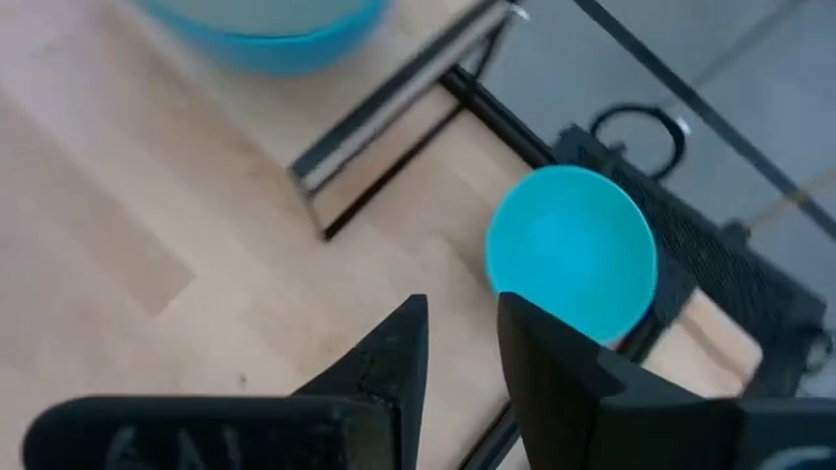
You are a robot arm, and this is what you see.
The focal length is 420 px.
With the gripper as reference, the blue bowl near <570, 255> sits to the right.
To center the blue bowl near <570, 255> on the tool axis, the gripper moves 5.2in to the right and 3.9in down.
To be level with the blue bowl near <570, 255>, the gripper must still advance 10.8in.
